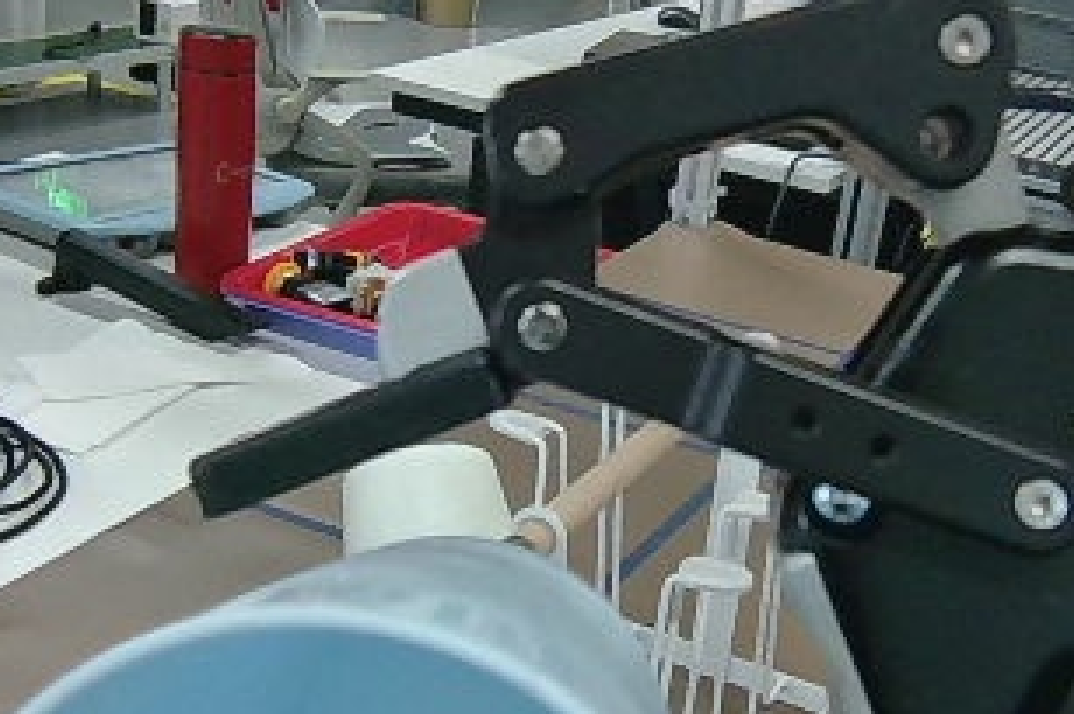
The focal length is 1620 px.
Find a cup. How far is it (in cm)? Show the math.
Position in the image: (411, 491)
Edge pixels: (342, 503), (503, 486)
Apparent size = √((503 - 342)² + (503 - 486)²) = 162 px
True size ≈ 6.0 cm
Distance from the camera = focal length × true size / apparent size = 1620 × 6.0 / 162 = 60.0 cm
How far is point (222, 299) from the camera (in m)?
1.31
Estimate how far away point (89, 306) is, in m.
1.33
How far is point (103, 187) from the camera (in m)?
1.51
